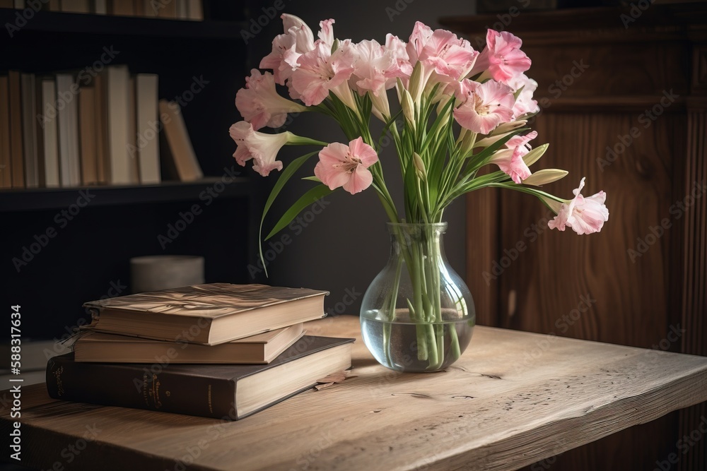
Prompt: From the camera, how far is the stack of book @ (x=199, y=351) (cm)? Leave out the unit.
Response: 142.5

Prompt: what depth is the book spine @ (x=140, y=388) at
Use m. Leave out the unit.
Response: 1.417

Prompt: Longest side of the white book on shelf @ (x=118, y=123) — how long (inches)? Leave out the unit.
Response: 8.4

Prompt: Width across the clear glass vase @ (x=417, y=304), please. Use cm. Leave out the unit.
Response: 13.4

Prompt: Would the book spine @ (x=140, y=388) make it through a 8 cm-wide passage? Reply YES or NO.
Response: YES

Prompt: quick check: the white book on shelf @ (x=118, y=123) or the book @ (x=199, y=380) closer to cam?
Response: book

